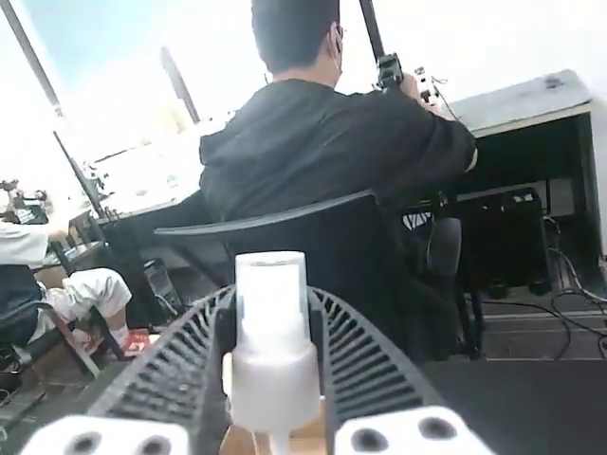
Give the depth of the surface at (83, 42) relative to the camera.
~2.188 m
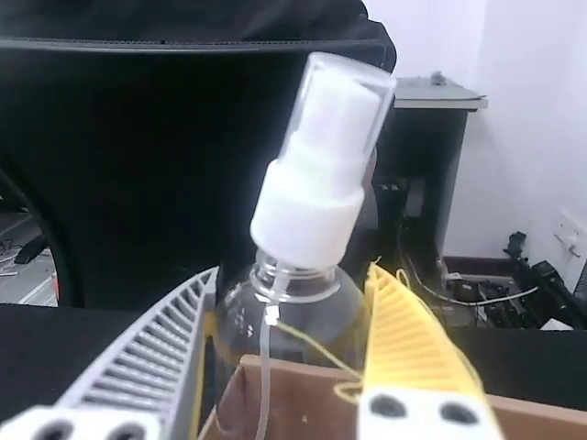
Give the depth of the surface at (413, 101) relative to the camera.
~1.322 m
